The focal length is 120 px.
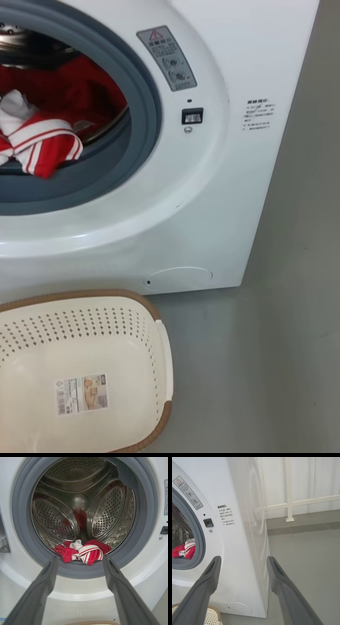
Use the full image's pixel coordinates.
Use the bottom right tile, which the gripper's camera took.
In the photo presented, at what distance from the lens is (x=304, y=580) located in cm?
63.4

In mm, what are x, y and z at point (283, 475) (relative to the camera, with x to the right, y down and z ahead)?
(207, -498, 892)

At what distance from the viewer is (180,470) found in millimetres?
220

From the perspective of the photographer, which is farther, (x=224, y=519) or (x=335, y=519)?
(x=335, y=519)

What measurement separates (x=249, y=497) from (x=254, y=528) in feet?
0.309

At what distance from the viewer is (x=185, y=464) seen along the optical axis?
0.200m

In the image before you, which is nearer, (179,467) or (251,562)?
(179,467)

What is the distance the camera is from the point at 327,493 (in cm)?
94.8

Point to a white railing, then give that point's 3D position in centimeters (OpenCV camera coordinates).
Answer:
(313, 500), at (45.9, -32.4, 97.6)

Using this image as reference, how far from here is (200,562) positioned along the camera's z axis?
376 mm

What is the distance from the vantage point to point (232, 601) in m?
0.436

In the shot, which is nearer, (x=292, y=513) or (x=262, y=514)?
(x=262, y=514)

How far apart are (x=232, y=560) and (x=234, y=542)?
0.062 metres

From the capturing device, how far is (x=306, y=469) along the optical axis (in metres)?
0.869

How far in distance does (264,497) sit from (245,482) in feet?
2.461

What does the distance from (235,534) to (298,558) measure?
620mm

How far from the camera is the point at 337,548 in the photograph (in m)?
0.791

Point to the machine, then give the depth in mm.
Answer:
(231, 527), 261 mm

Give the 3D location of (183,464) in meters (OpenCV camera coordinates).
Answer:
(-0.140, -0.149, 0.200)
